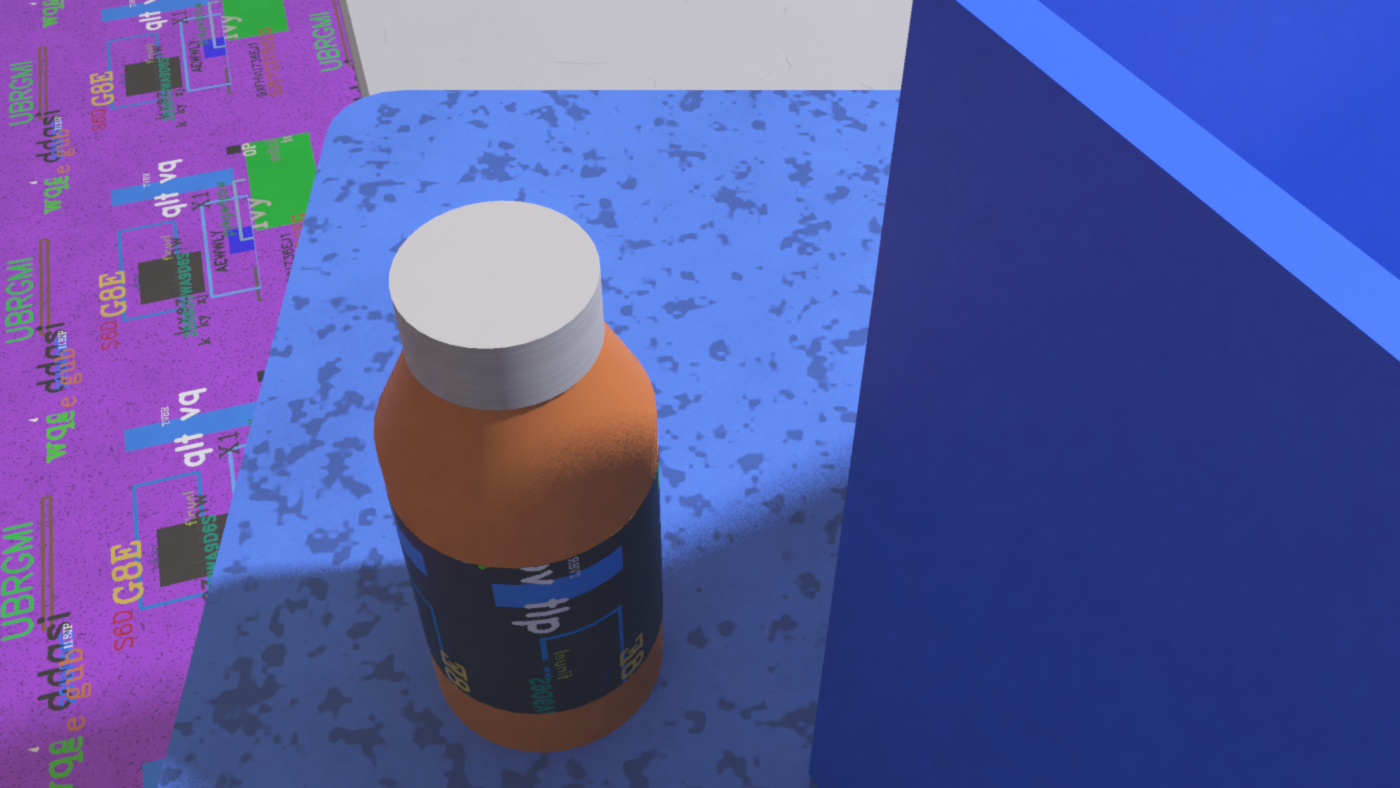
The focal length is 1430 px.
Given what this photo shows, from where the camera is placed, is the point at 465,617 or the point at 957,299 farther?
the point at 465,617

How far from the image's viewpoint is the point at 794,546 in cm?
29.9

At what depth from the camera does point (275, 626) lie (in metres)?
0.286

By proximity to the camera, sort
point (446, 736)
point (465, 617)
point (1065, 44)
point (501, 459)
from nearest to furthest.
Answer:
point (1065, 44)
point (501, 459)
point (465, 617)
point (446, 736)

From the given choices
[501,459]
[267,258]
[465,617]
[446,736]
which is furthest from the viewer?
[267,258]

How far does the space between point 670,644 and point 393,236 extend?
0.137 meters

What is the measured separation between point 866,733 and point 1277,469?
12.2 cm

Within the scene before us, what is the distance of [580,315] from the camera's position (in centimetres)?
19.9

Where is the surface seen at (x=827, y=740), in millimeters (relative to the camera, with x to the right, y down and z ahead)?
(22, 60, 249)

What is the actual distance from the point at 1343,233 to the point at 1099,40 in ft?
0.281

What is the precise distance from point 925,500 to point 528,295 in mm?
63

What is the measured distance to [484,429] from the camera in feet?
0.679

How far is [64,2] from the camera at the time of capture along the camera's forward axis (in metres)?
1.797

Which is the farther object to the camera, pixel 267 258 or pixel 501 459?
pixel 267 258

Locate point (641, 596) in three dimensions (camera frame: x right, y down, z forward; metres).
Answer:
(-0.010, 0.035, 0.248)

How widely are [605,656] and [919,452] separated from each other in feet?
0.308

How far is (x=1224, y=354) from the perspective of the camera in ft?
0.394

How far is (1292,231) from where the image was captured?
0.370 feet

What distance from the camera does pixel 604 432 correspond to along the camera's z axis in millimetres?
215

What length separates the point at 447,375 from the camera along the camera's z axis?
0.201m

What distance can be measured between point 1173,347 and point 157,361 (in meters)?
1.400

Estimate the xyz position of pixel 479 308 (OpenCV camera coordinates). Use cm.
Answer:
(-3.1, -1.2, 19.9)
